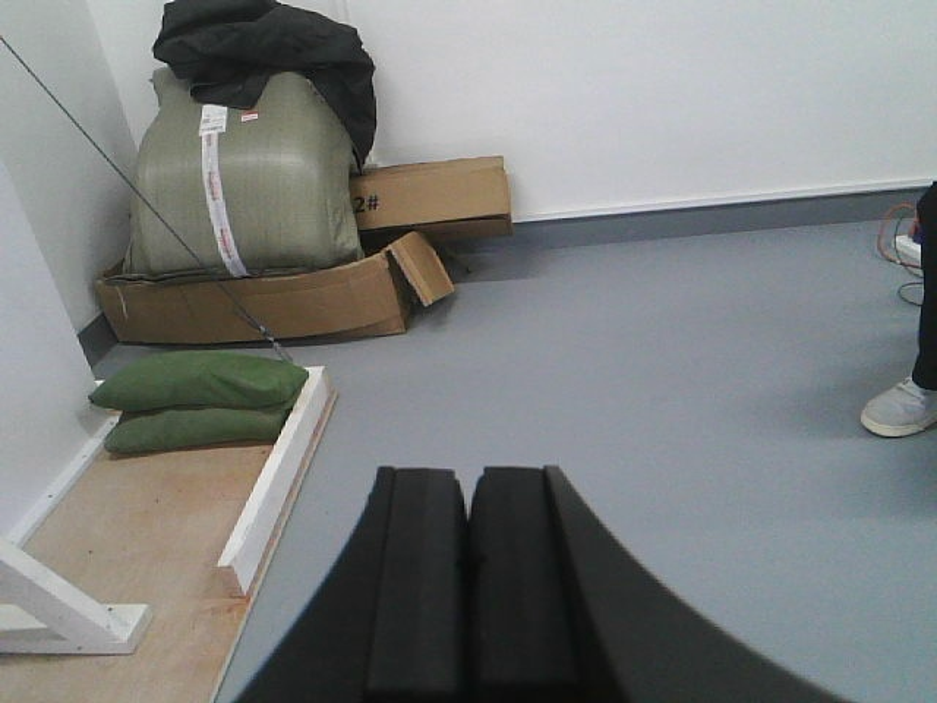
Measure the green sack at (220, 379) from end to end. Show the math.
Actual span ≈ 46.3 cm
Edge pixels: (102, 382), (306, 377)
Span in the image = √((306 - 102)² + (382 - 377)²) = 204 px
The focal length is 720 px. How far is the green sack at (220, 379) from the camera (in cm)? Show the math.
Depth = focal length × actual span / span in the image = 720 × 46.3 / 204 = 163.4 cm
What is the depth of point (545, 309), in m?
2.14
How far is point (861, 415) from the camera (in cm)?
152.0
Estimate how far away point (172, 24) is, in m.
2.04
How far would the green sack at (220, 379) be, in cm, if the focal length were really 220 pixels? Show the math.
Depth = focal length × actual span / span in the image = 220 × 46.3 / 204 = 49.9 cm
